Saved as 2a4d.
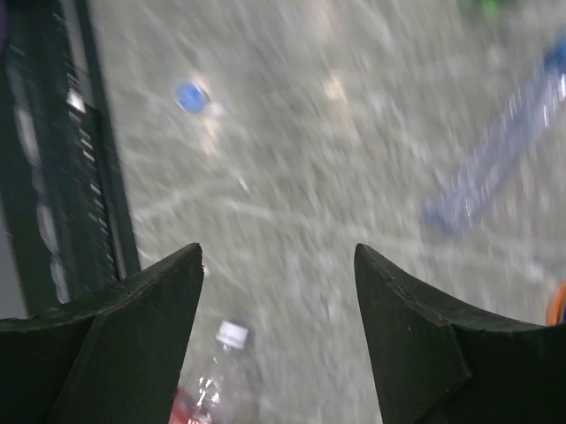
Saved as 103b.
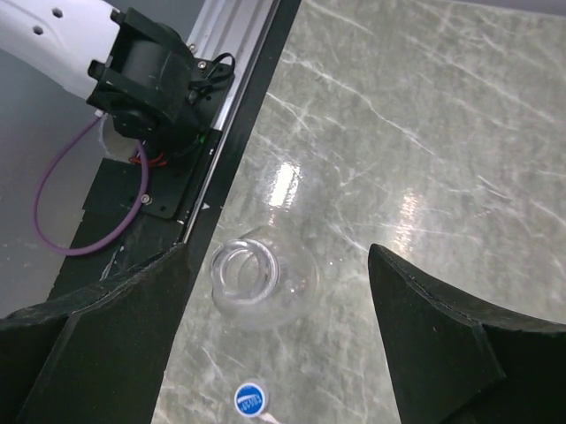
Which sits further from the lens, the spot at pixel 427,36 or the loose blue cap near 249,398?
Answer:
the spot at pixel 427,36
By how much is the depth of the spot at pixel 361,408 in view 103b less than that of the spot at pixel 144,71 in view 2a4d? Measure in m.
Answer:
0.056m
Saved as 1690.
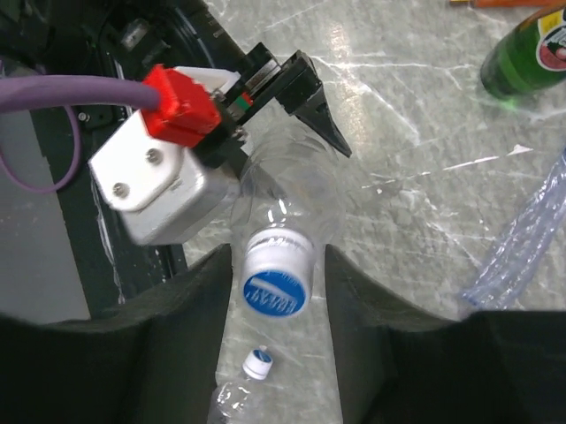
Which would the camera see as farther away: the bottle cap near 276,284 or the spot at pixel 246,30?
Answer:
the spot at pixel 246,30
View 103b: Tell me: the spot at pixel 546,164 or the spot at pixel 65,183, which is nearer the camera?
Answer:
the spot at pixel 546,164
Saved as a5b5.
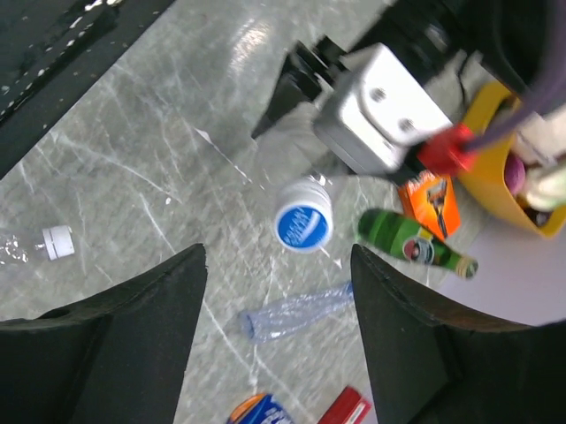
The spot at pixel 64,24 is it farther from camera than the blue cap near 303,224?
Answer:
yes
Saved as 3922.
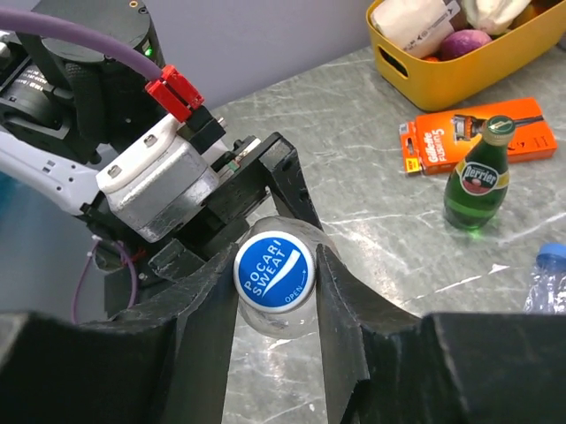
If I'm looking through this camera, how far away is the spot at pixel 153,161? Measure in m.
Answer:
~0.165m
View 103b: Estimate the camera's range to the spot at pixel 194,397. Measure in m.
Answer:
~0.338m
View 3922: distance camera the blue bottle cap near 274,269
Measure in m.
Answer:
~0.127m
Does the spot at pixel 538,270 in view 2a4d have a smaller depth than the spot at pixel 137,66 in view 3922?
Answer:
no
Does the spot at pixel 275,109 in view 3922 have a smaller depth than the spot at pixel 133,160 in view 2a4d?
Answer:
no
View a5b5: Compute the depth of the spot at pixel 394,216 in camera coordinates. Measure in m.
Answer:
~0.534m
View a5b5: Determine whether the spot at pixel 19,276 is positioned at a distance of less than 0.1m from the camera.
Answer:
no
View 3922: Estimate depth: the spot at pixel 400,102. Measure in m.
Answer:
~0.621m
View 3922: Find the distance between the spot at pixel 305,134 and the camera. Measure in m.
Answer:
~0.642m
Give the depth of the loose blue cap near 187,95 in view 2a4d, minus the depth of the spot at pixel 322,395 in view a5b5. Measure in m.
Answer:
-0.278m
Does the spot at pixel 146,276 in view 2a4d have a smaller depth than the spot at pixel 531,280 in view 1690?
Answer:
yes
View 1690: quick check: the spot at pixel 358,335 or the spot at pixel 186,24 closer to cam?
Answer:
the spot at pixel 358,335
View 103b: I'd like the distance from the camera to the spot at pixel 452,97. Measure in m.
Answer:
~0.386m
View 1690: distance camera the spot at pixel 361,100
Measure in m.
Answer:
~0.408m
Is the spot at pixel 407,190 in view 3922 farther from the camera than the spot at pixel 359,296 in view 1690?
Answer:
yes
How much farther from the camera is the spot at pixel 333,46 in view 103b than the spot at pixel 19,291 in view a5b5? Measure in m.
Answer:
0.065m
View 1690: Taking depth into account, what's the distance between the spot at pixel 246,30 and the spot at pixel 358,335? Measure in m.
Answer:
~0.427m
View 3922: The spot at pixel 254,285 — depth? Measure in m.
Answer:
~0.126m
